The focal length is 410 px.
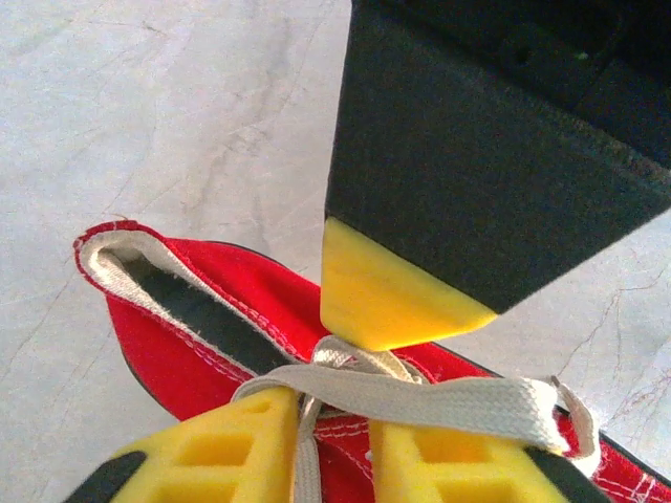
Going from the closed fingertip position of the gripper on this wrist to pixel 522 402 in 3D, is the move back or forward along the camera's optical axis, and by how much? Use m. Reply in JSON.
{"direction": "back", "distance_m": 0.028}

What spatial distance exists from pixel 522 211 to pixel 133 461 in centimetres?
6.8

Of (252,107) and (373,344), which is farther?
(252,107)

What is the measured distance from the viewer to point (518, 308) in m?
0.19

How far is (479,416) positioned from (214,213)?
16.6cm

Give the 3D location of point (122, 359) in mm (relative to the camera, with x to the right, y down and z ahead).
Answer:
(-87, 45, 172)

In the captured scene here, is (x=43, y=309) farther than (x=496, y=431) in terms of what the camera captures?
Yes

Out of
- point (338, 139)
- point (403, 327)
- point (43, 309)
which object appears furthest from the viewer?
point (43, 309)

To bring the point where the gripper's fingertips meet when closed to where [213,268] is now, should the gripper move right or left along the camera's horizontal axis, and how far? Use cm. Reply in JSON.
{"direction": "left", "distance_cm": 3.8}

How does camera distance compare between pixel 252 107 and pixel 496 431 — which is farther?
pixel 252 107

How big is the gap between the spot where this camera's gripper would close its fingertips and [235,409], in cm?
2.4

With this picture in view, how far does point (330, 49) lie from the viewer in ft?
0.84

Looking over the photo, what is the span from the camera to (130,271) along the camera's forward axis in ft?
0.40

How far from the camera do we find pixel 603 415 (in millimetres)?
167

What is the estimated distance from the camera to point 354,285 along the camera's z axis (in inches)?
3.13

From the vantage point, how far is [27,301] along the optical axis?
18.2 cm

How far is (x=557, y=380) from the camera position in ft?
0.53

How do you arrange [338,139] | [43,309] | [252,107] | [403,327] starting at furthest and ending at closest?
[252,107]
[43,309]
[403,327]
[338,139]

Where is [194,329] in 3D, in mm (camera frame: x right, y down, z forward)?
(-39, 22, 117)

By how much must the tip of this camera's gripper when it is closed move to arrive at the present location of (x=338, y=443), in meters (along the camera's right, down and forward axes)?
(0.001, 0.013, 0.011)

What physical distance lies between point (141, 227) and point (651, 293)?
0.22m

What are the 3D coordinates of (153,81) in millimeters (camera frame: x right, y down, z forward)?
(-104, -102, 242)

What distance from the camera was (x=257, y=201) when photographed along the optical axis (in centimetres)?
20.7

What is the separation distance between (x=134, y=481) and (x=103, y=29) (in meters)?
0.29

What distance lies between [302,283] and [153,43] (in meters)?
0.20

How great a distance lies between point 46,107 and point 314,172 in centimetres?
15.9

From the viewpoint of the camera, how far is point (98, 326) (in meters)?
0.18
